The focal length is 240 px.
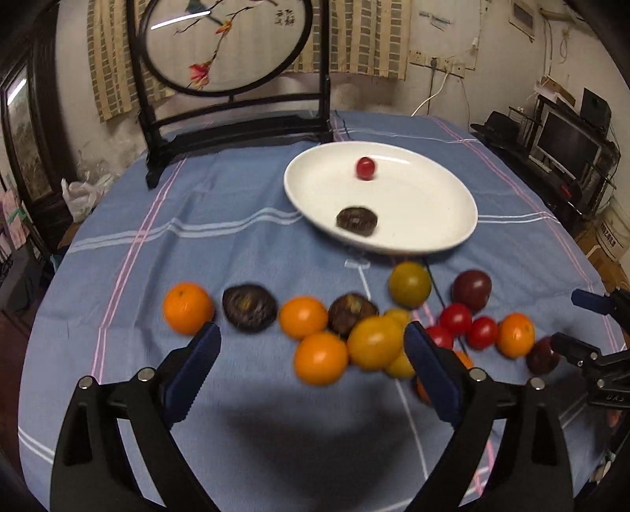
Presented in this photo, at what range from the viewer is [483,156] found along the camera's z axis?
433 millimetres

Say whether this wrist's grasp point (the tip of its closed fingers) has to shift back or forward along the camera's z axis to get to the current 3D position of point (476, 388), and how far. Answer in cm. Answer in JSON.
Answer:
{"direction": "back", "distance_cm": 7.4}

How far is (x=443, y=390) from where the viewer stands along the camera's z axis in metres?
0.07

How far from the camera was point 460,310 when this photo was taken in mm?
173

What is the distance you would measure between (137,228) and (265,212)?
0.638 feet

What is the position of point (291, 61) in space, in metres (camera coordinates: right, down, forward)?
(-0.034, -0.346, 0.318)

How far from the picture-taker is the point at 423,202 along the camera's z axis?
0.30m

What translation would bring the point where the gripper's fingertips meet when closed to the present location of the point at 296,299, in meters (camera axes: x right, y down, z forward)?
(-0.011, -0.004, 0.052)

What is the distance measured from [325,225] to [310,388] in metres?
0.14

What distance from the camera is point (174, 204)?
309 millimetres

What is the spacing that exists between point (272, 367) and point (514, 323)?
0.699ft

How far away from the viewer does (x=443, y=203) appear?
0.30m

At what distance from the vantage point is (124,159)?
93.1cm

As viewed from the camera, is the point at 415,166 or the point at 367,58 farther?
the point at 367,58

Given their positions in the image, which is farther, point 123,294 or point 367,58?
point 367,58

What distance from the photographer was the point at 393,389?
0.510ft

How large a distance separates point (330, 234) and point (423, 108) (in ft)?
3.85

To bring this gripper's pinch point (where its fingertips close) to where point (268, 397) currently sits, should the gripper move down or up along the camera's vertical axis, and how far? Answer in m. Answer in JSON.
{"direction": "down", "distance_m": 0.066}

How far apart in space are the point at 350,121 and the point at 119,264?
1.879 ft

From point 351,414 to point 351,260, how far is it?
0.14 m

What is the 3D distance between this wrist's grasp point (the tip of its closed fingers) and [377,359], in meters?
0.06

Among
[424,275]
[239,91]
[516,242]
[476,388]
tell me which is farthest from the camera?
[239,91]

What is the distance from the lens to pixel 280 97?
14.15 inches

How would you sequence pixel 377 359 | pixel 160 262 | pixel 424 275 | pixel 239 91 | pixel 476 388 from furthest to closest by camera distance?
pixel 239 91, pixel 160 262, pixel 424 275, pixel 377 359, pixel 476 388

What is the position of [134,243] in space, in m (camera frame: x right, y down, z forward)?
(-0.234, -0.021, 0.258)

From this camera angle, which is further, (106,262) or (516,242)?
(516,242)

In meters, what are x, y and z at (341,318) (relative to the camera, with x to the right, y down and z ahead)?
(0.023, 0.045, 0.179)
